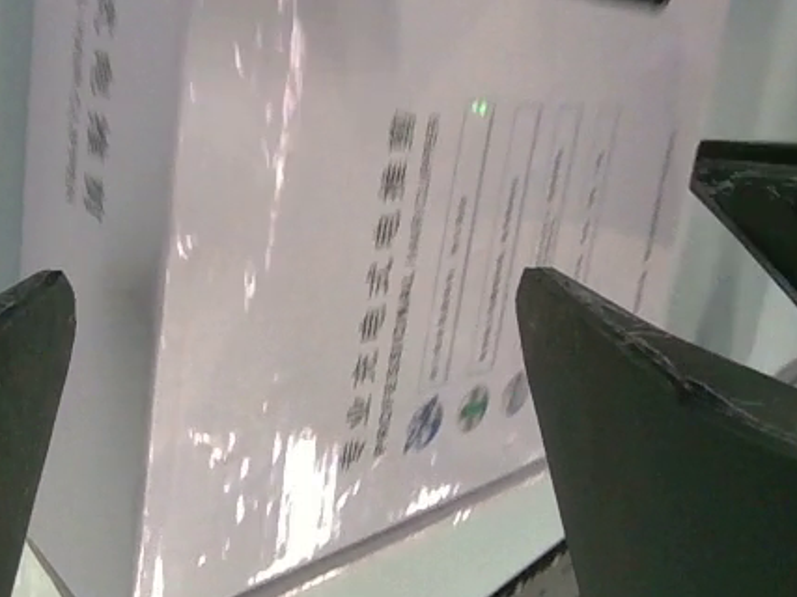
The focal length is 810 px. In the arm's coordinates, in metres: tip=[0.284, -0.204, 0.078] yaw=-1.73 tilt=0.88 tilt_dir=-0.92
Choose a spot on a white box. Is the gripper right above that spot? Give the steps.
White box: at (353, 122)
Going straight down, the gripper lands at: (254, 271)
Gap right in the picture ≈ 0.025 m
Gap up in the picture ≈ 0.026 m
Picture right, in the arm's axes = (cos(yaw), sin(yaw)) = (cos(-1.73), sin(-1.73)) = (-0.159, -0.987)
Picture up, in the arm's axes = (-sin(yaw), cos(yaw)) = (0.987, -0.159)
Move = gap right × picture right + gap up × picture up = 0.025 × (-0.159, -0.987) + 0.026 × (0.987, -0.159) = (0.022, -0.029) m
New position = tip + move = (0.284, -0.204) + (0.022, -0.029) = (0.306, -0.233) m
Length of the move = √(0.022² + (-0.029)²) = 0.036 m
Lined up (within 0.02 m)? 0.036 ≥ 0.02, so no
